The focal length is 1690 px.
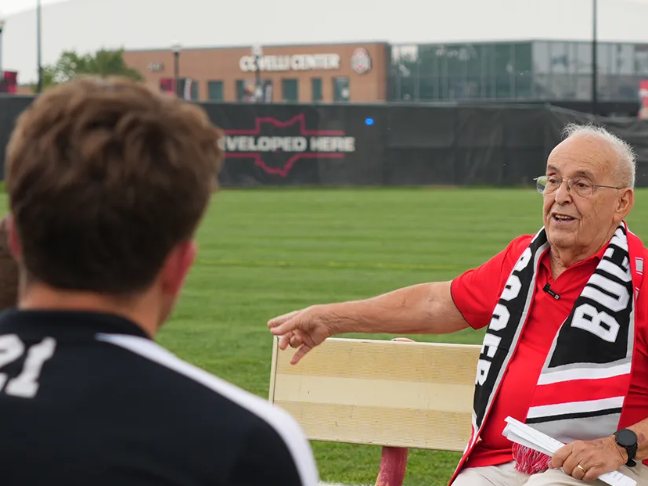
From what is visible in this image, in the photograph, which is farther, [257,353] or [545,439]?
[257,353]

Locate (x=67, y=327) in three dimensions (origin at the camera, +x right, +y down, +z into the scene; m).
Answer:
(-0.29, 0.10, 1.91)

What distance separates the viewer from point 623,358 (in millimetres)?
4204

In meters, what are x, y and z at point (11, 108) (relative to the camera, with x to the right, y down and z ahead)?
(-7.03, -3.02, 38.54)

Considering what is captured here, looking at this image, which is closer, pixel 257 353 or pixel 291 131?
pixel 257 353

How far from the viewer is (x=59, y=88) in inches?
76.5

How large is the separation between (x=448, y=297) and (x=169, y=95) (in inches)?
111

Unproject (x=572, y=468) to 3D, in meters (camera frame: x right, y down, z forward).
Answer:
(0.60, 0.54, 4.03)

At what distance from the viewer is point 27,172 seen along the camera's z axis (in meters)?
1.87

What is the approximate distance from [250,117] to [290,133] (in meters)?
1.17

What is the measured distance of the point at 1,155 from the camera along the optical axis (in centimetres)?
3819

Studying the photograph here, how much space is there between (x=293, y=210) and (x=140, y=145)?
2994 cm

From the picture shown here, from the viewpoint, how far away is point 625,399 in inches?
169

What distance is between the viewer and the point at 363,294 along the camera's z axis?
15.0m

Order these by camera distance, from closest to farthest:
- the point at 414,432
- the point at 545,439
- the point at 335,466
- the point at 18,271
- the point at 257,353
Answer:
the point at 18,271 < the point at 545,439 < the point at 414,432 < the point at 335,466 < the point at 257,353

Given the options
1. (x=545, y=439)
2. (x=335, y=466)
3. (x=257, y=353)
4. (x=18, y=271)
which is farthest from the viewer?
(x=257, y=353)

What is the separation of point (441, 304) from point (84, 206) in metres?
2.95

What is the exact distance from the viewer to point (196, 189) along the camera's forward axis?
1.91m

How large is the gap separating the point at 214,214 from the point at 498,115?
17798 millimetres

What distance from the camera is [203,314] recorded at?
1344cm

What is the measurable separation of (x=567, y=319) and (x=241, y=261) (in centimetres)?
1473

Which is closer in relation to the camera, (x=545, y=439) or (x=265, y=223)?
(x=545, y=439)

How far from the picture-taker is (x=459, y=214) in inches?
1174
